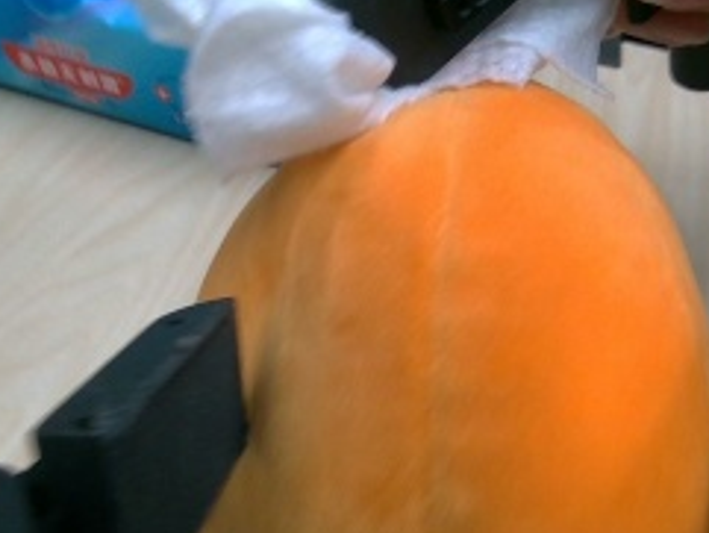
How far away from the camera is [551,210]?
83 millimetres

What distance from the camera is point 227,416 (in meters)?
0.086

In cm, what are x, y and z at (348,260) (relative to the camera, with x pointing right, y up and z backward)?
(-0.1, 0.1, -9.8)

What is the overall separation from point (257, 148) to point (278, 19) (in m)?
0.021

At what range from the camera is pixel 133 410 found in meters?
0.065

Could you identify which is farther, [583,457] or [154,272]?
[154,272]

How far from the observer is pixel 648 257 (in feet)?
0.283

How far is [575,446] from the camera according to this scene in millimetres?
73

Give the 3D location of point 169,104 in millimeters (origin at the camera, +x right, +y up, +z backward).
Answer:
(-75, 66, -276)

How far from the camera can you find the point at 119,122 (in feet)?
0.995

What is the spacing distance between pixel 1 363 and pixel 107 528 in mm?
169

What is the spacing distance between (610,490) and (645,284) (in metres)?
0.029

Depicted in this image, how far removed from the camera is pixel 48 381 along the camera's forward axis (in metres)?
0.205

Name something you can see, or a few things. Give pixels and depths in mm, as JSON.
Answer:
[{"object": "wipe", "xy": [269, 63], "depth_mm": 102}]

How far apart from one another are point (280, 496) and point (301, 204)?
0.049m

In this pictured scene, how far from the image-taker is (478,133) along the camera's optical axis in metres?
0.101

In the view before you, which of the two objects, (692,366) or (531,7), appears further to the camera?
(531,7)

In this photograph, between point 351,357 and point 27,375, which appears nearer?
point 351,357
